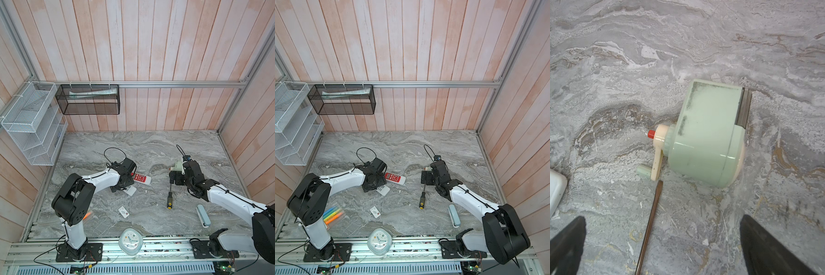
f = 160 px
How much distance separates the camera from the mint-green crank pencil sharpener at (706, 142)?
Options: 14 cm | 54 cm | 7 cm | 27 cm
14 cm
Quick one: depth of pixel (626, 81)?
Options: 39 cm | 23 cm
23 cm
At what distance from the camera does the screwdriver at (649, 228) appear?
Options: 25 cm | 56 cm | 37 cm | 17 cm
17 cm
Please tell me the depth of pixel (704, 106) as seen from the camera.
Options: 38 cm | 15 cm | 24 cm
15 cm
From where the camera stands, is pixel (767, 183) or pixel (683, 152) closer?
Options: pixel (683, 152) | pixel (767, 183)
pixel (683, 152)
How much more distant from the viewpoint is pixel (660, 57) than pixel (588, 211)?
6 cm.
